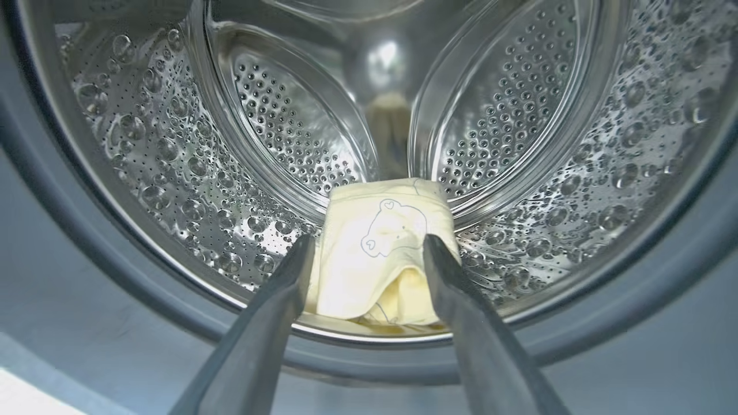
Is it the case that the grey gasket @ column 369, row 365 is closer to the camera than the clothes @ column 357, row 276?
Yes.
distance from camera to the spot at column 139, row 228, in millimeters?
157 mm.
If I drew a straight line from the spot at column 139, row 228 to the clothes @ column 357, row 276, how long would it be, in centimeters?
15.5 cm.
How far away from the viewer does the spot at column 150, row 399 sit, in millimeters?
127 mm.
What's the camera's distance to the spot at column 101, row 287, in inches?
5.2 in.
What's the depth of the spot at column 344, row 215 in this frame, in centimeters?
27.9 cm.
